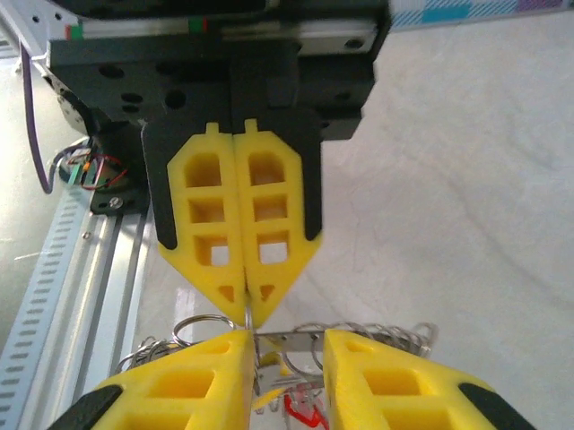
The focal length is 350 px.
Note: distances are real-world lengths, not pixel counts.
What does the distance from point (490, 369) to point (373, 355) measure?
286mm

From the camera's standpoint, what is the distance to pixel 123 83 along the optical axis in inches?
4.21

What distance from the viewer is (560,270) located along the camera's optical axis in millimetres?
335

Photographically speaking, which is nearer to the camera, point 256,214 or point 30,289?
point 256,214

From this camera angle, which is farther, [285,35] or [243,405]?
[285,35]

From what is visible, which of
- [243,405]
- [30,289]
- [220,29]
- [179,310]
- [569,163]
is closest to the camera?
[243,405]

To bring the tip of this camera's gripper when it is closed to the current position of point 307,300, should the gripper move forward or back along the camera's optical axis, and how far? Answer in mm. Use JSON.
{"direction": "forward", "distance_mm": 248}

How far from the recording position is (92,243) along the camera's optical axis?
399mm

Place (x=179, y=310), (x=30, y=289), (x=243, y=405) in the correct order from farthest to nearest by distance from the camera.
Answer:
1. (x=30, y=289)
2. (x=179, y=310)
3. (x=243, y=405)

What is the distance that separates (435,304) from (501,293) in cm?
6.4

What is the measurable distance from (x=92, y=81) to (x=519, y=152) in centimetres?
46.7

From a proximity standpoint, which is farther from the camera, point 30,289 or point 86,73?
point 30,289

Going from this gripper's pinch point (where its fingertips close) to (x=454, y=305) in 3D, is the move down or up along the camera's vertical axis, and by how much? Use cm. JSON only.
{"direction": "down", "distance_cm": 4.8}

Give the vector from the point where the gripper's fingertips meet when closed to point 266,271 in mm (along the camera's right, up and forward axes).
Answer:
(-6, 18, 16)

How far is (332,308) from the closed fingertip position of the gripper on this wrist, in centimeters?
25.1

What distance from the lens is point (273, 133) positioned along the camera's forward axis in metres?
0.10

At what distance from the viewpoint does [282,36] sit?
0.10m

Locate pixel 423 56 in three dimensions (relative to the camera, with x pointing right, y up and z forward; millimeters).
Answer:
(219, 248, 544)

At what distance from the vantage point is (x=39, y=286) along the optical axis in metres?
0.37

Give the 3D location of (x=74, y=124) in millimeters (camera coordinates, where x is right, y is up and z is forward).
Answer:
(-233, 102, 391)

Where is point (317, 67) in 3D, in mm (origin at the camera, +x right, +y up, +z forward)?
(12, 51, 120)

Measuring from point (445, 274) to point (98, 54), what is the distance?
0.34 metres

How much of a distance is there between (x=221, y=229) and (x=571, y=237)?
0.40 metres

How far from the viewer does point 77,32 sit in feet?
0.32

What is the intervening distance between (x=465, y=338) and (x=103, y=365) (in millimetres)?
328

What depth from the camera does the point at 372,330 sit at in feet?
1.04

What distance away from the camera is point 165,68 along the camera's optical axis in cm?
10.2
